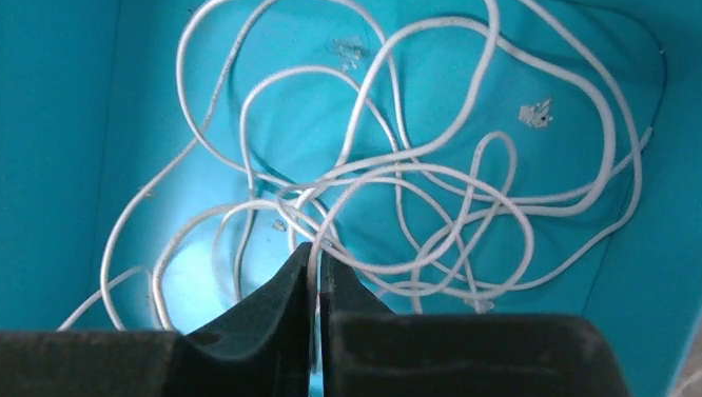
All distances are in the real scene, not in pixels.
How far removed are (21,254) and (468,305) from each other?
14.9 centimetres

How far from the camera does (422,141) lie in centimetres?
15.4

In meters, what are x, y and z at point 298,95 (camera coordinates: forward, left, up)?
(0.158, 0.018, 0.036)

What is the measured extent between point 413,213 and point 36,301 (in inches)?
5.23

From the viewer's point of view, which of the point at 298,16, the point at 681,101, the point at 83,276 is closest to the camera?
the point at 681,101

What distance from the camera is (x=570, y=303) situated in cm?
15.7

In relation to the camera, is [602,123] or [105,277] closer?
[602,123]

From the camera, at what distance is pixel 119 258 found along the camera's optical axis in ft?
0.592

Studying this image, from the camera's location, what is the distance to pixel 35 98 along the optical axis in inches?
5.20

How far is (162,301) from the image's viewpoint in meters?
0.178

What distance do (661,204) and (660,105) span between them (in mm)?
35

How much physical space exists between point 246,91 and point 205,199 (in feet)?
0.143

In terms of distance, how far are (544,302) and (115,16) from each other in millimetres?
182

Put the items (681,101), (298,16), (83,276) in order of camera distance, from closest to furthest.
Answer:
(681,101), (298,16), (83,276)

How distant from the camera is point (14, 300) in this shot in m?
0.142

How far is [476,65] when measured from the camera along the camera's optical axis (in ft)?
0.482

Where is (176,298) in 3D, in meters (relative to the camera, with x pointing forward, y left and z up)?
(0.181, 0.070, -0.040)

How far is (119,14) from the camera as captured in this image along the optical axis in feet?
0.532

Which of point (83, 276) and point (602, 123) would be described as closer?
point (602, 123)

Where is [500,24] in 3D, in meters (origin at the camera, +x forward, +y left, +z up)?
(0.144, -0.047, 0.055)

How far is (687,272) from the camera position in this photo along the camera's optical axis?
4.07 inches

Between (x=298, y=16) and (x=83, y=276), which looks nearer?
(x=298, y=16)

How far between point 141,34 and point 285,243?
0.092 metres
